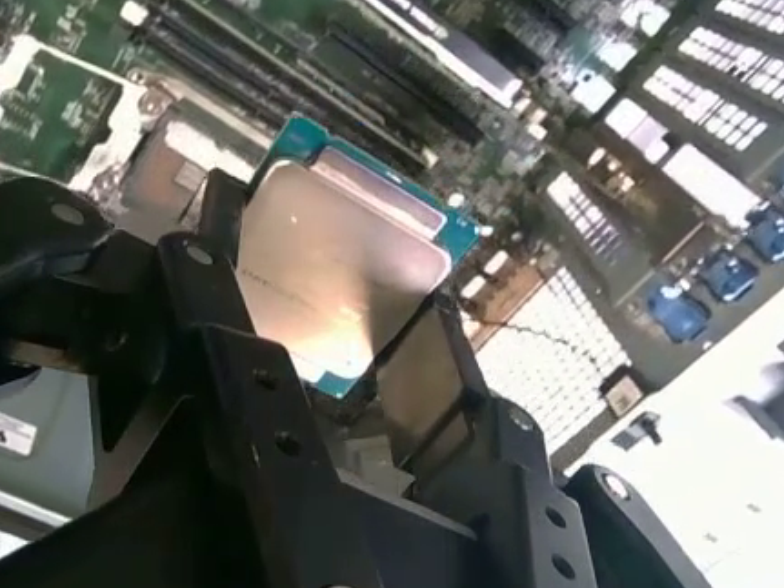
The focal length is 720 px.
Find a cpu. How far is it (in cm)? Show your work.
Location: (331, 272)
Endpoints: (247, 208), (412, 315)
Size in pixels = √((412 − 247)² + (315 − 208)²) = 197 px
Actual size ≈ 4.0 cm
Depth = focal length × actual size / size in pixels = 720 × 4.0 / 197 = 14.6 cm
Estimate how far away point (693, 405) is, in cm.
24.5
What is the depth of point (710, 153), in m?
0.27
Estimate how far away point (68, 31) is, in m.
0.32
